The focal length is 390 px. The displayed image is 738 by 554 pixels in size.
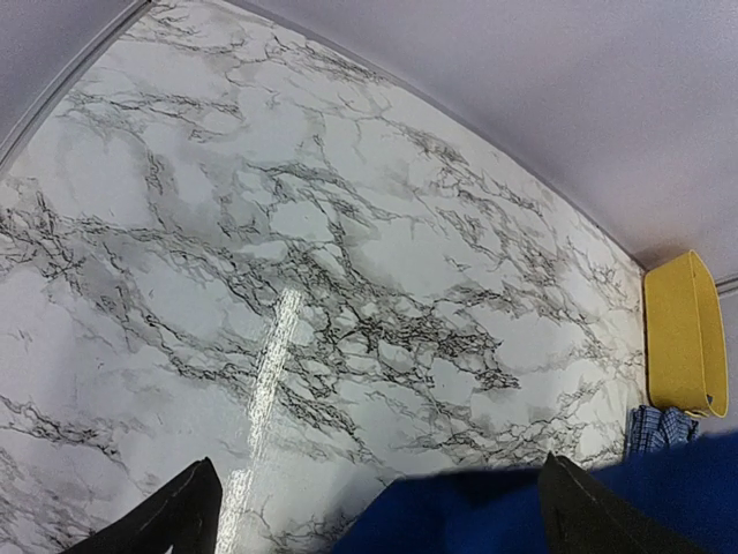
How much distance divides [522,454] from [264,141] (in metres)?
0.423

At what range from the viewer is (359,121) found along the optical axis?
1.324 ft

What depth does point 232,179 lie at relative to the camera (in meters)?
0.316

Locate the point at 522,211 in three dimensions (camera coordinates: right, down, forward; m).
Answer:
(0.200, -0.100, 0.500)

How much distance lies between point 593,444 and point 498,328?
24.2 cm

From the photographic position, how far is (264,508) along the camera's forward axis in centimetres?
25.4

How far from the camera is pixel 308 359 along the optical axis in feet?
1.003

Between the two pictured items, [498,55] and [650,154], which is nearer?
[498,55]

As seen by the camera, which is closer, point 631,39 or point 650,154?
point 631,39

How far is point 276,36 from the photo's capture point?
384mm

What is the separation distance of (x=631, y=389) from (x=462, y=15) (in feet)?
1.981

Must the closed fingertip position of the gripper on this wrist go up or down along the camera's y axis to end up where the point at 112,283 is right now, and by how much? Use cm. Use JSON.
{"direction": "up", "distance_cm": 5.4}

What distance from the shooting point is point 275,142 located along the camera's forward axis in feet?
1.133

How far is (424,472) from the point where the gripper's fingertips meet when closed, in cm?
26.4

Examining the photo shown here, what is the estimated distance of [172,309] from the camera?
265 mm

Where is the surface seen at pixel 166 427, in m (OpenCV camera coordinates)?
(-0.150, 0.102, 0.239)

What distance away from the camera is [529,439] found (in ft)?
1.296

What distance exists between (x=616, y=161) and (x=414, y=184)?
0.339 meters

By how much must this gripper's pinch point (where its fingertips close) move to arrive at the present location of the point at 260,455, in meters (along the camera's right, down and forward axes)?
(-0.089, 0.075, 0.172)

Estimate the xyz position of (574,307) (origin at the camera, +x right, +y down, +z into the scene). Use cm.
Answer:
(28.1, 3.2, 50.2)

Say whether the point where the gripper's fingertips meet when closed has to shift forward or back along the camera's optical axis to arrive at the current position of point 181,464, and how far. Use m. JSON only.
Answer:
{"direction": "forward", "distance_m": 0.143}

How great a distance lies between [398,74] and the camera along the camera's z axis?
0.458 m

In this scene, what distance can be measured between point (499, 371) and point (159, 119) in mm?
424

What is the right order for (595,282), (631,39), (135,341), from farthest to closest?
(595,282) → (631,39) → (135,341)

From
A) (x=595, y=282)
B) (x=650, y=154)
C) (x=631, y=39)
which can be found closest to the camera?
(x=631, y=39)

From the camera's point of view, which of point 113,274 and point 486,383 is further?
point 486,383

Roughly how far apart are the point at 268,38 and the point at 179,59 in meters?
0.111
